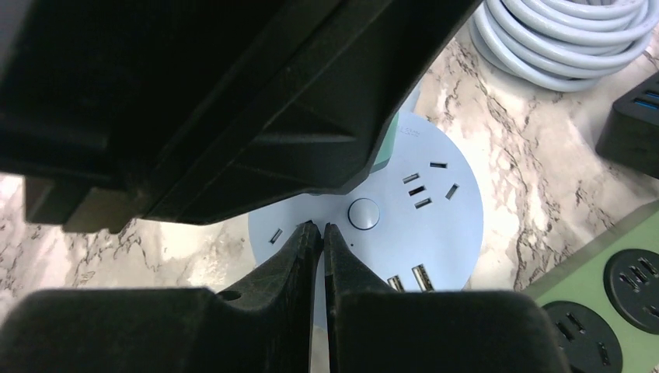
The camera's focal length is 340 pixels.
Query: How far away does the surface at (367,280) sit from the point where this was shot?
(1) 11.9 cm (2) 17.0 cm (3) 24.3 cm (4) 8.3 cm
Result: (4)
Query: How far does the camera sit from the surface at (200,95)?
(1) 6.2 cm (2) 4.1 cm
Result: (2)
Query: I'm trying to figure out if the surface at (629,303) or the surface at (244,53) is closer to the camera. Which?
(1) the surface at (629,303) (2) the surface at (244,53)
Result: (2)
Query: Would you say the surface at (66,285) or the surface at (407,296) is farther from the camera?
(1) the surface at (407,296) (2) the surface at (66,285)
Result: (2)
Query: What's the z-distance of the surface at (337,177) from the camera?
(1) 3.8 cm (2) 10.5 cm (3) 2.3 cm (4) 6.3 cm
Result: (2)
